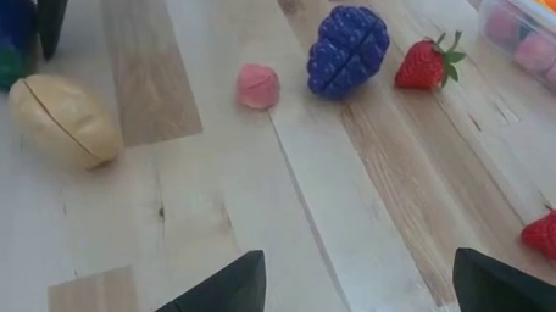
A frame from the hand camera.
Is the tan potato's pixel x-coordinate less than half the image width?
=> Yes.
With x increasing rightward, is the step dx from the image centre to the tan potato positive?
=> No.
